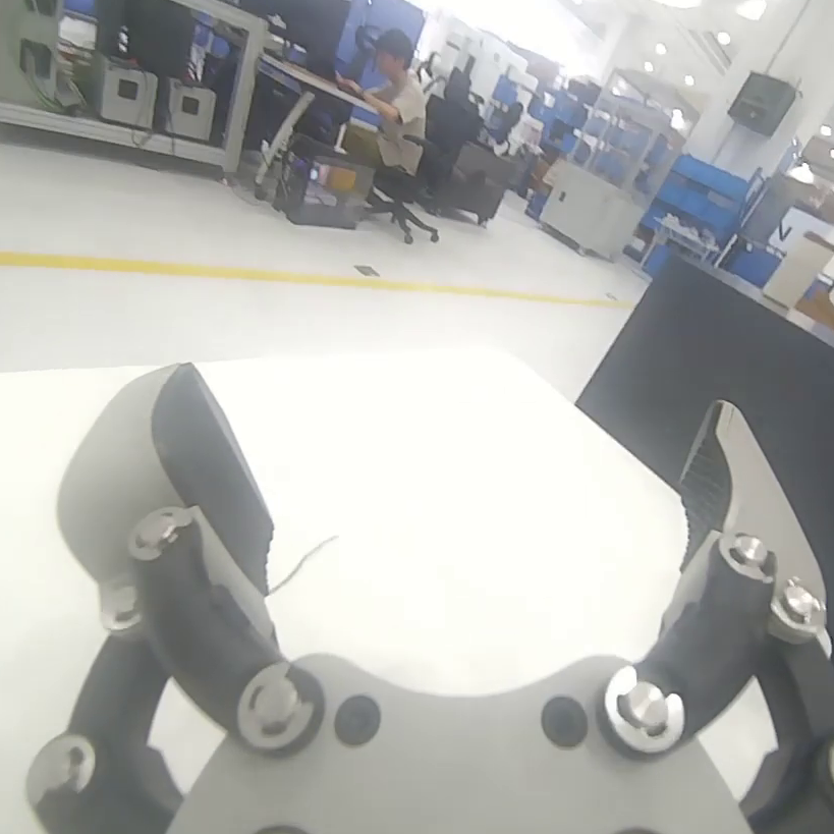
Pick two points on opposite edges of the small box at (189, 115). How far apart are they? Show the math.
True size ≈ 27.3 cm
Opposite edges: (187, 138), (193, 85)
Size in pixels = √((193 − 187)² + (138 − 85)²) = 53 px
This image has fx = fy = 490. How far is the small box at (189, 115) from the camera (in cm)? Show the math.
Distance from the camera = focal length × true size / size in pixels = 490 × 27.3 / 53 = 252.4 cm
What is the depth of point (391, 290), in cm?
259.7
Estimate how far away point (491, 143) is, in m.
4.901
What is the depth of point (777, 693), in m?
0.075
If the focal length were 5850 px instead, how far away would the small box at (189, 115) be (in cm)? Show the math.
Distance from the camera = focal length × true size / size in pixels = 5850 × 27.3 / 53 = 3013.3 cm
